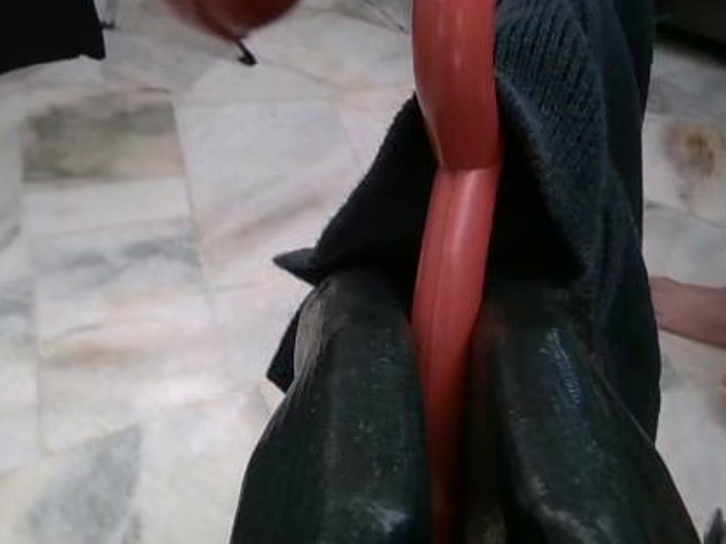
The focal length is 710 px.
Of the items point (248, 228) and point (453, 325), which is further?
point (248, 228)

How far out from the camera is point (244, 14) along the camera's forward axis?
0.223ft

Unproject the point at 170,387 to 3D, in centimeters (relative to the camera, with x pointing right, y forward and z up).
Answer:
(-28.1, 102.7, -16.9)

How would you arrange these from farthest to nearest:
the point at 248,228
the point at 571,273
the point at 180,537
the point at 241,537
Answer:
1. the point at 248,228
2. the point at 180,537
3. the point at 571,273
4. the point at 241,537

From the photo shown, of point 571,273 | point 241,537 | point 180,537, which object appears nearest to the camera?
point 241,537

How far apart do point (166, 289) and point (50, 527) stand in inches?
15.37

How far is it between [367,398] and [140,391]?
1028mm

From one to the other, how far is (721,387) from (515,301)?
105.0cm

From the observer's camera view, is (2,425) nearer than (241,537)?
No

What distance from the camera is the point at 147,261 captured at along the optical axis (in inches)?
46.48

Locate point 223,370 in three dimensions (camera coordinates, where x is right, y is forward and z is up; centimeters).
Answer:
(-20.5, 104.1, -14.5)

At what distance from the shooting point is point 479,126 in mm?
72

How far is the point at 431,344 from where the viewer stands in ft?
0.241

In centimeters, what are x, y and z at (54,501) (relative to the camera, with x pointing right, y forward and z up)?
(-40.6, 92.9, -30.3)

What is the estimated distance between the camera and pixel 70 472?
3.125 feet

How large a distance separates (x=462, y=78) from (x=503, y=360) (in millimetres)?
28

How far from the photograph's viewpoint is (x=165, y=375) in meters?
1.039

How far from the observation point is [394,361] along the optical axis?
6.7 cm

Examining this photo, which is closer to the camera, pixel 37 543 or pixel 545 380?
pixel 545 380

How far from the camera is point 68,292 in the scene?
1.146 meters

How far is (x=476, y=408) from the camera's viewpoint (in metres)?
0.067

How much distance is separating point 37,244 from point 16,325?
17.3cm

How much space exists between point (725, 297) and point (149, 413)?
85.7 centimetres
